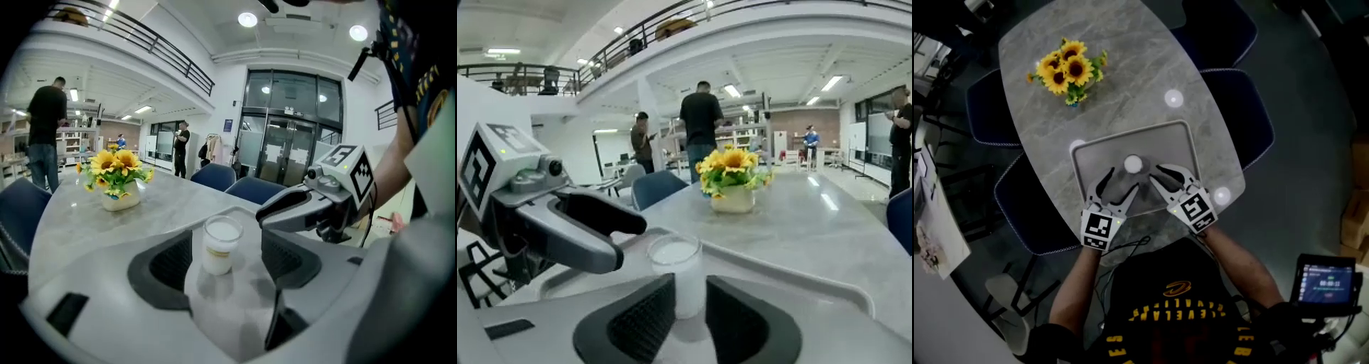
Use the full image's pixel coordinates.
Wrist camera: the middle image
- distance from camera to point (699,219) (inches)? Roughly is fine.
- roughly 17 inches
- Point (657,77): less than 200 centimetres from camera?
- no
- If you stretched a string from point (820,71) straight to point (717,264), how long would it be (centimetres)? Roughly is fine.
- roughly 473 centimetres
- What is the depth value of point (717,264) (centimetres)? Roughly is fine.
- roughly 23 centimetres
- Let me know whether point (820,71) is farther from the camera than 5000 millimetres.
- no
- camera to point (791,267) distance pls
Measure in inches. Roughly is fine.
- roughly 8 inches
